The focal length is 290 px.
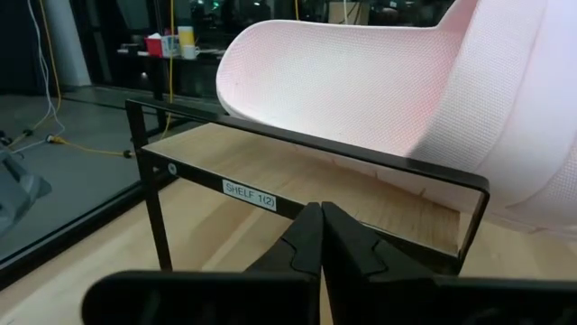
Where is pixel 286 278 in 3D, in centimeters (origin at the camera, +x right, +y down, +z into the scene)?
(-0.1, 1.4, 3.5)

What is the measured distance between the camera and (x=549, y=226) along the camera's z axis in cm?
12.8

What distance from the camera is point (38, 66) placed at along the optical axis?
11.294 ft

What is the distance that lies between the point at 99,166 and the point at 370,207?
2590 millimetres

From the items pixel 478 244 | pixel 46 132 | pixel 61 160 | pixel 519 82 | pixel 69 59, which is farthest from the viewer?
pixel 69 59

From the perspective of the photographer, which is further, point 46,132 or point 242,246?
point 46,132

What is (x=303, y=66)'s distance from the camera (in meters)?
0.19

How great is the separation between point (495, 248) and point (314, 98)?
30.4 centimetres

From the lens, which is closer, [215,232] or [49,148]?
[215,232]

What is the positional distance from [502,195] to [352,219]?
79 mm

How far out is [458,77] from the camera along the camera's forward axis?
0.11 metres

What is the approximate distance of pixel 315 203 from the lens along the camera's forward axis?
102 millimetres

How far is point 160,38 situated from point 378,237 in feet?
8.61

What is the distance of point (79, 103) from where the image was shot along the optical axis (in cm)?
370.7

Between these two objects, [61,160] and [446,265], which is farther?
[61,160]

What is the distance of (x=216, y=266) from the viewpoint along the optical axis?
306mm

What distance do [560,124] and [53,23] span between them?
17.030 feet

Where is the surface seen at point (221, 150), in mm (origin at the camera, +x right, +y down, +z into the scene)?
(-47, -10, 198)

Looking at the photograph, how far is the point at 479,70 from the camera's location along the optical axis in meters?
0.11

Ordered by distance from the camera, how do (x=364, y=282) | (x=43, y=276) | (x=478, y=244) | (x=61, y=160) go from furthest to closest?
(x=61, y=160)
(x=478, y=244)
(x=43, y=276)
(x=364, y=282)

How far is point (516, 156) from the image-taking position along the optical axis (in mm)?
109

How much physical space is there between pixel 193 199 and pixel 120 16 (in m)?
4.51

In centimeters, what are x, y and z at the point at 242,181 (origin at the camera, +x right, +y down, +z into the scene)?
(-2.8, 0.9, 16.7)
